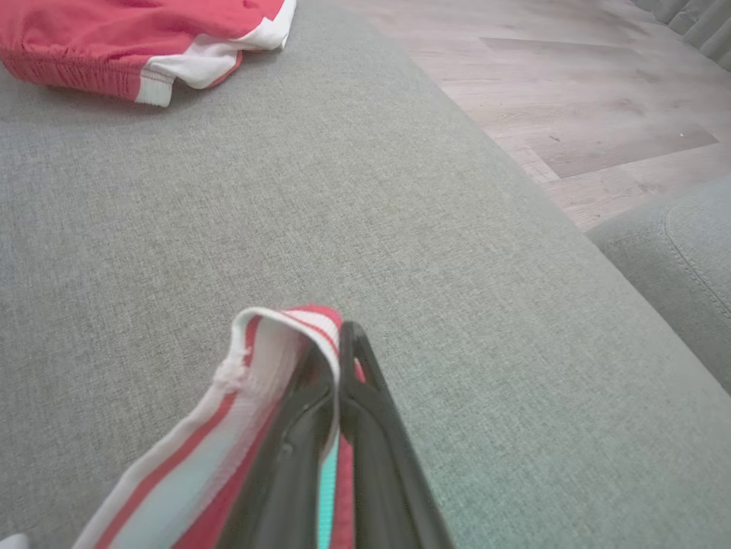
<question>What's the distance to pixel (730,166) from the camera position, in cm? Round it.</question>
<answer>Looks like 162 cm.</answer>
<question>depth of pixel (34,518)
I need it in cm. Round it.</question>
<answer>Estimated at 10 cm.</answer>
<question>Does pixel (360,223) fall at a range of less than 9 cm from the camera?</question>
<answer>No.</answer>
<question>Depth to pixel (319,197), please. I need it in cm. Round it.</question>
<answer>21 cm or so.</answer>
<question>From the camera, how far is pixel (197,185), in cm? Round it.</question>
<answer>Pixel (197,185) sits about 19 cm away.</answer>
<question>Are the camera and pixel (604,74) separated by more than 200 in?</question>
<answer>No.</answer>
